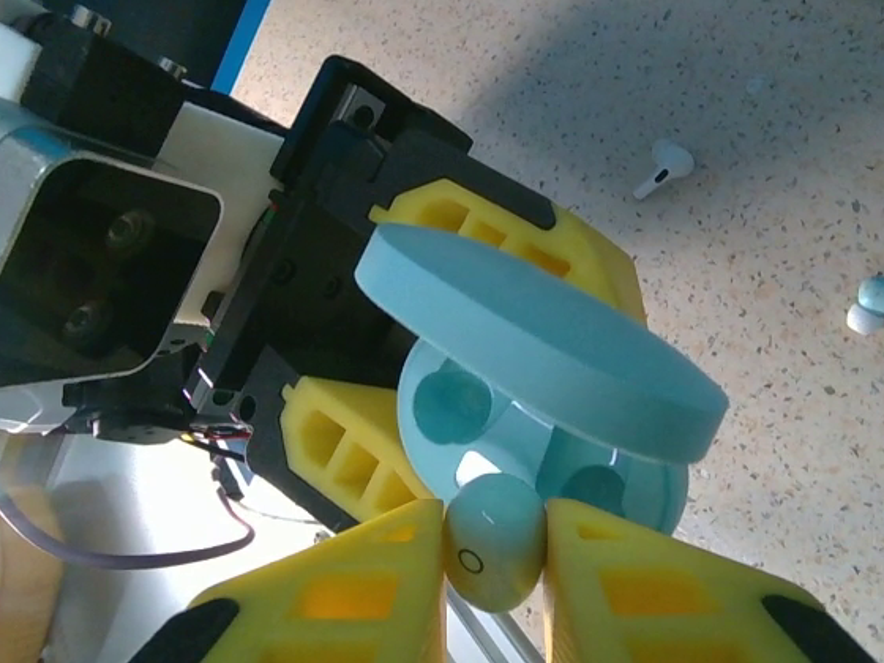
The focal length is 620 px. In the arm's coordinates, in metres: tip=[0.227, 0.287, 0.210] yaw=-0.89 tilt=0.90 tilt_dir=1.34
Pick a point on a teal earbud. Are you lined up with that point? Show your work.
Teal earbud: pixel (493, 546)
Going straight down, the gripper lands at: (496, 532)
Offset right in the picture ≈ 0.006 m
Offset up in the picture ≈ -0.001 m
Picture right, in the arm's axes = (cos(yaw), sin(yaw)) = (cos(-0.89), sin(-0.89)) = (0.629, -0.777)
Picture up, in the arm's axes = (-sin(yaw), cos(yaw)) = (0.777, 0.629)
Move = offset right * picture right + offset up * picture up = 0.006 * (0.629, -0.777) + (-0.001) * (0.777, 0.629) = (0.003, -0.005) m
Target = tip + move = (0.227, 0.287) + (0.003, -0.005) = (0.230, 0.282) m
Distance to move = sqrt(0.003^2 + (-0.005)^2) = 0.006 m
Lined up (within 0.02 m)? 0.006 < 0.02, so yes
